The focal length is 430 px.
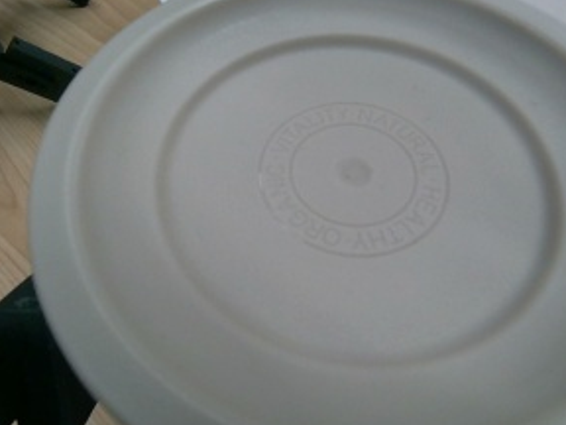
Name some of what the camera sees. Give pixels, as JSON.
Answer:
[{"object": "round white lid", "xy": [360, 213]}]

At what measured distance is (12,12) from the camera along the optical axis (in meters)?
0.286

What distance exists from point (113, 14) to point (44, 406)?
281mm

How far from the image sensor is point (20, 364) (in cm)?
6.3

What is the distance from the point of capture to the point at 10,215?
7.89 inches

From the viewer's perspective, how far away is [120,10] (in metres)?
0.284

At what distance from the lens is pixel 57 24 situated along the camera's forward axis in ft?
0.910

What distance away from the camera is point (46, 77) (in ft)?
0.696

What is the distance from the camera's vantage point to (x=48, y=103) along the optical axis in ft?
0.788

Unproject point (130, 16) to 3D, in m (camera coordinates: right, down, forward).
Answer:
(-0.100, -0.128, 0.280)

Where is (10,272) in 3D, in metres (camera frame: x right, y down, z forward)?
(-0.118, 0.026, 0.185)

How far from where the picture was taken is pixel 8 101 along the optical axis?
241mm
